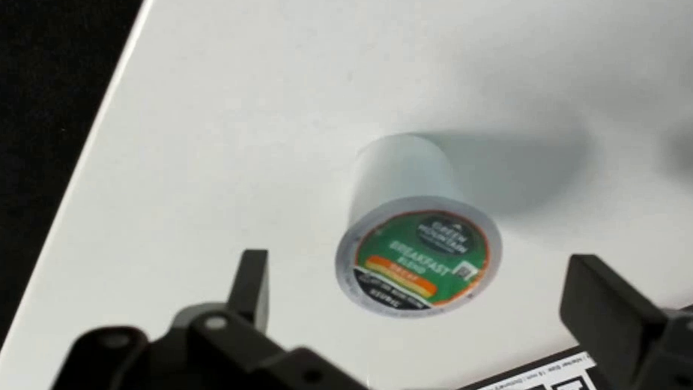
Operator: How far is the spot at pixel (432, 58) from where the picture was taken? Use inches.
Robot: ~7.0 in
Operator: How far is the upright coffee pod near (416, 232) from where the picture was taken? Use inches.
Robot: ~6.2 in
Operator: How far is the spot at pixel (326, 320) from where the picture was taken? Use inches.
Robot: ~9.8 in
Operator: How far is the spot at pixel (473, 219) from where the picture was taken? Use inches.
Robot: ~6.1 in
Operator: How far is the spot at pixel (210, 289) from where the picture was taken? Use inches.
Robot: ~9.2 in
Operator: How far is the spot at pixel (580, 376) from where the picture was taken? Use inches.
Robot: ~10.2 in
